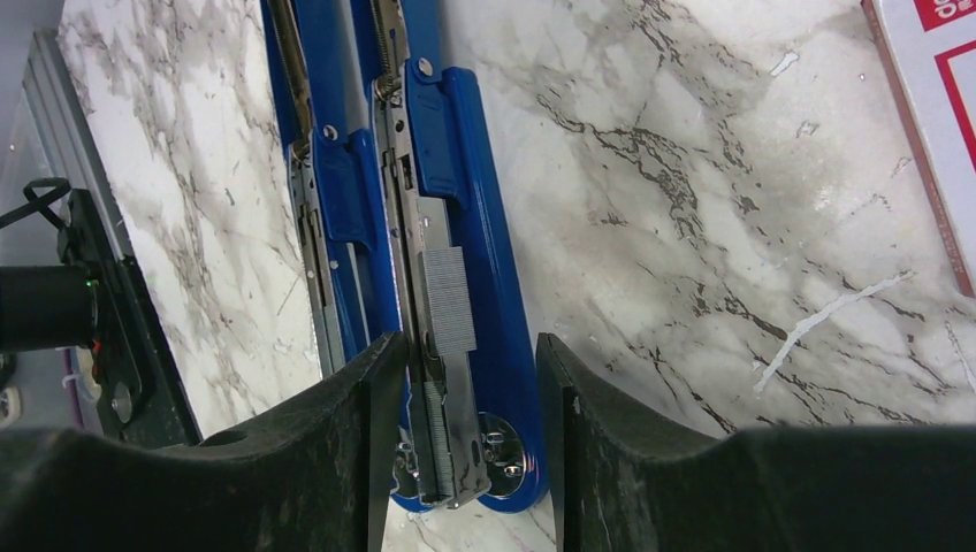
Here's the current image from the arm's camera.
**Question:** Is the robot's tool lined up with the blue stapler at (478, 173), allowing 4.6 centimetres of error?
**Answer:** Yes.

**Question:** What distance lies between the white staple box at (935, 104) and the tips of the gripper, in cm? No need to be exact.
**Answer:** 12 centimetres.

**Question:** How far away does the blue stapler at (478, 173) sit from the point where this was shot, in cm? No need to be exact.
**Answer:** 17 centimetres.

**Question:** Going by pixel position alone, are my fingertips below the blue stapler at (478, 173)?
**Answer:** Yes.

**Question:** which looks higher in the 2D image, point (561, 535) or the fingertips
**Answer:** The fingertips.

